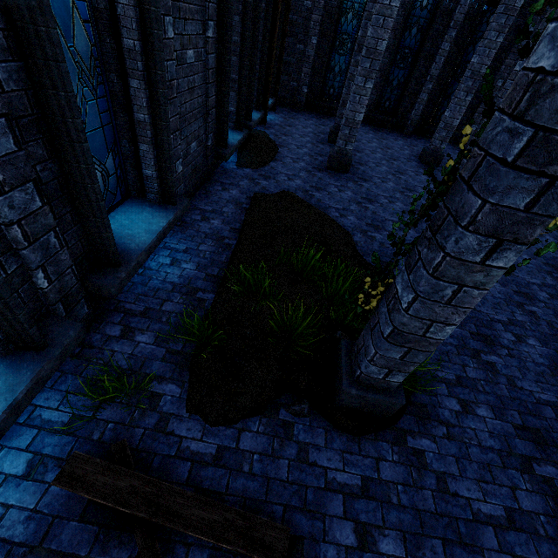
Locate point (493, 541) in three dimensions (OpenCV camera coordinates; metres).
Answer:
(2.04, 2.49, 2.65)

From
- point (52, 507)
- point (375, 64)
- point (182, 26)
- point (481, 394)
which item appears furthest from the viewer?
point (375, 64)

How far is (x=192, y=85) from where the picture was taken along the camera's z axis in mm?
5125

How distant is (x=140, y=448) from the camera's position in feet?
8.91

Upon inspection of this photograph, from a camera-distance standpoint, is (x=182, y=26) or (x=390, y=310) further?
(x=182, y=26)

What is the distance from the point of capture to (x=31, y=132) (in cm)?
235

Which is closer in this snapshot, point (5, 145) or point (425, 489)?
point (5, 145)

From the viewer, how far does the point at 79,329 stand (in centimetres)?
291

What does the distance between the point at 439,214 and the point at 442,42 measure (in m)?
15.9

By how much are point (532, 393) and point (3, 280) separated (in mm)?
6199

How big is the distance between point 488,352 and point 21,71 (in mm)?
6401

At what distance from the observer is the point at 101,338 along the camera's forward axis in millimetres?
3484

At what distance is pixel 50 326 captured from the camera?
280cm

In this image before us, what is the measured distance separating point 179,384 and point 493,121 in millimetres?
3615

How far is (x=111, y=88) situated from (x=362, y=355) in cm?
457

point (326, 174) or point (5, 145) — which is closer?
point (5, 145)

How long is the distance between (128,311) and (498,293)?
6763 millimetres

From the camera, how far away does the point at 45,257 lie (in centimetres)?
268

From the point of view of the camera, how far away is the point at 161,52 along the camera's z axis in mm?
3469

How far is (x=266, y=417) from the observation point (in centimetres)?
313

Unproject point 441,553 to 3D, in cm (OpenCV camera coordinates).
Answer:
(147, 248, 252)

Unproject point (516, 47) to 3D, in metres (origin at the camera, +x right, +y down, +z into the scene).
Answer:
(10.51, -10.24, 12.34)

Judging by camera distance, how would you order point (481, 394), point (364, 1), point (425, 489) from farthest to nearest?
point (364, 1), point (481, 394), point (425, 489)
